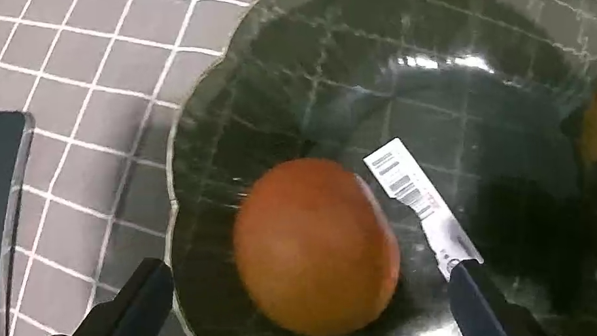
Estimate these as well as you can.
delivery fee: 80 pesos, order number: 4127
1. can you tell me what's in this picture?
a round orange-red object and a white barcode tag sit in a dark, shiny dish with a wavy rim, on a grey surface with white grid lines.
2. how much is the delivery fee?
80 pesos
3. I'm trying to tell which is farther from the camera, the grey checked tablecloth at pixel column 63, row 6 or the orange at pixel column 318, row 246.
The grey checked tablecloth
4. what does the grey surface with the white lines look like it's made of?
fabric, by the look of it
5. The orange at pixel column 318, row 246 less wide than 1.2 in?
No
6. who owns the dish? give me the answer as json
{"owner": null, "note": "can't tell from the photo"}
